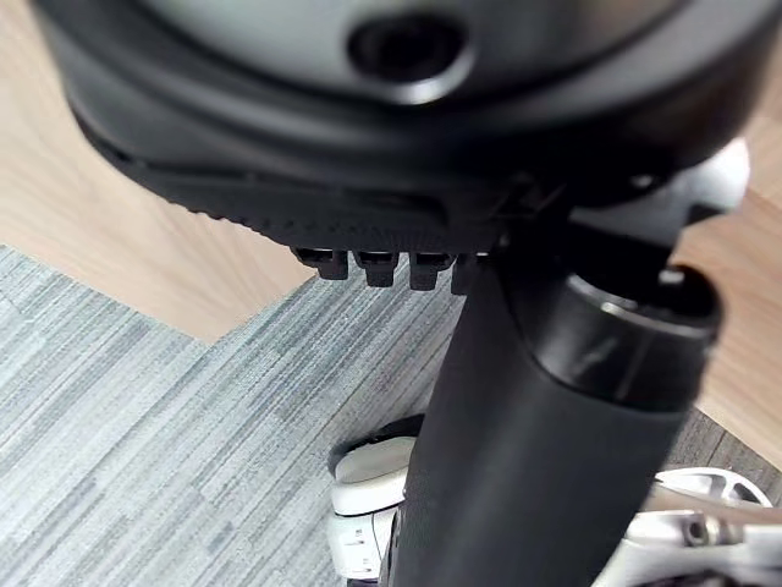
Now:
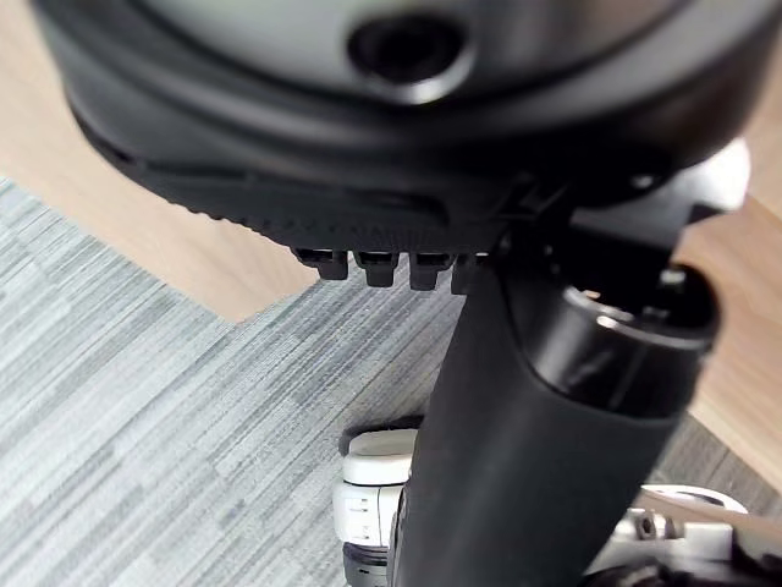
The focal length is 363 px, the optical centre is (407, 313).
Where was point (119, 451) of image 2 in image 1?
[101, 483]
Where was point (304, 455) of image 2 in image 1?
[291, 472]
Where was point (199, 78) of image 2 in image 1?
on the gripper
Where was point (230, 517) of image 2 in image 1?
[218, 542]
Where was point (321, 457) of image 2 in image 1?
[309, 473]
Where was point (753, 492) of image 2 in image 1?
[754, 474]
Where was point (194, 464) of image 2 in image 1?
[179, 489]
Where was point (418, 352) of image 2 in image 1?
[401, 357]
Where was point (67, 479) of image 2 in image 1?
[51, 515]
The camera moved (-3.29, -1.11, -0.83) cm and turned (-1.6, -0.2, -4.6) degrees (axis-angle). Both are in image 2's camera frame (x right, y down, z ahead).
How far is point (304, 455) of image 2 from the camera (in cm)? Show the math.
In image 1: (291, 472)
Lens distortion: small
Corrected for the turn = (291, 472) rotated by (1.6, 0.2, 4.6) degrees = (282, 450)
Disparity in x = 282 − 304 = -22 px
Pixels from centre = 282 − 407 = -125 px
Depth = (focal length × move right − pixels from centre × move ahead) ÷ disparity = (363 × (-3.29) − (-125) × (-0.83)) ÷ (-22) = (-1194.27 − 103.75) ÷ (-22) = -1298.02 ÷ (-22) = 59.0 cm
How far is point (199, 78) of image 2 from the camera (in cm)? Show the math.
In image 1: it moves with the camera, so can't triangulate
Estimated depth ≈ 4.2 cm
